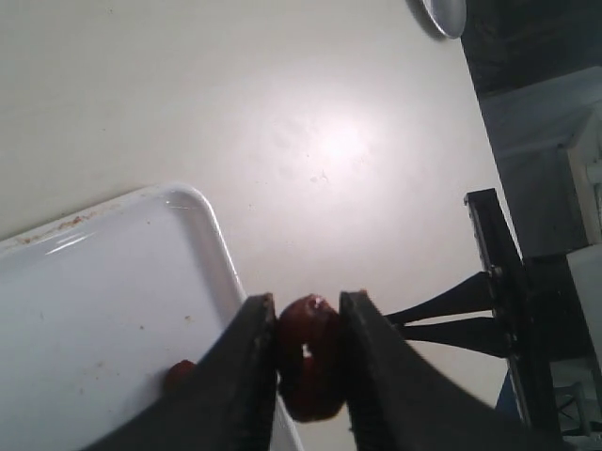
(1) Along the viewing direction, how far away is point (293,212)?
Solution: 39.8 cm.
(2) Can you tell how far point (546,172) is from the camera?
Solution: 193.1 cm.
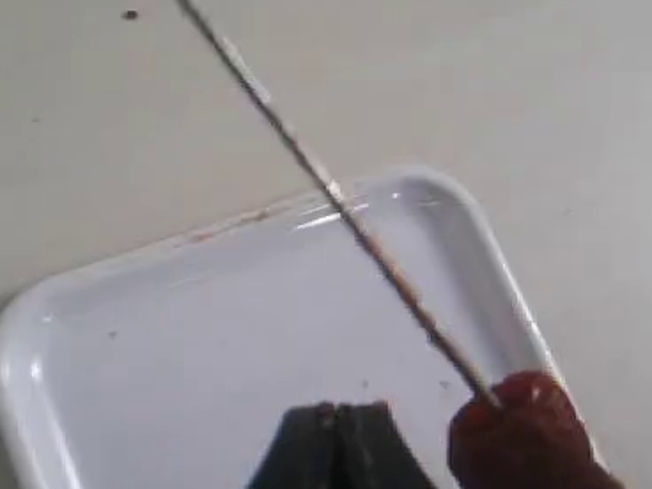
(3) Along the viewing direction, how far away is point (183,211)?
Solution: 33.5 cm.
(4) Can you tell how far point (153,273) is from the camera?
Solution: 31.9 cm.
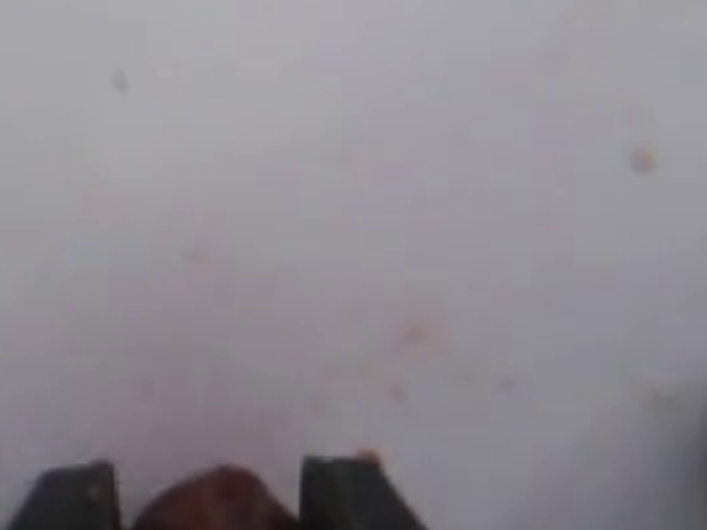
(5) Along the viewing direction, how far away is point (48,343)?
Solution: 13.1 cm.
(6) Can you tell how far point (634,491) is from the camera?
Solution: 15.6 cm.
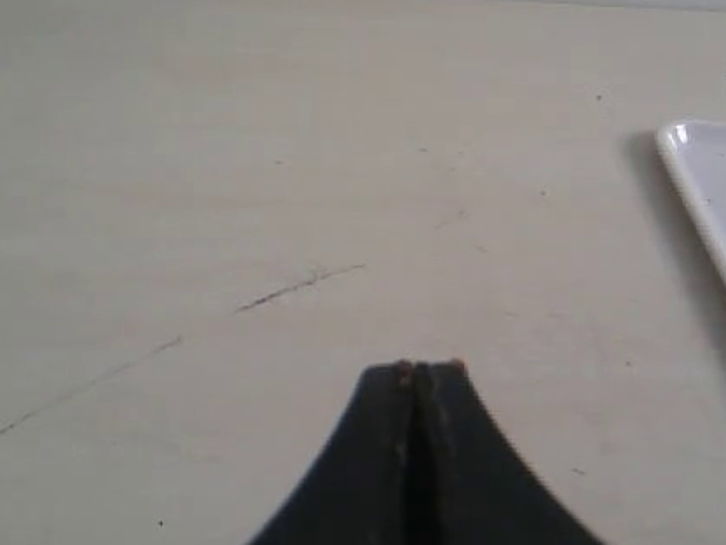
(7) Along the viewing direction, how far away is point (147,268)?
Solution: 39.9 cm.
(8) Can you tell how far point (690,151) is from the camera?
Solution: 51.1 cm.
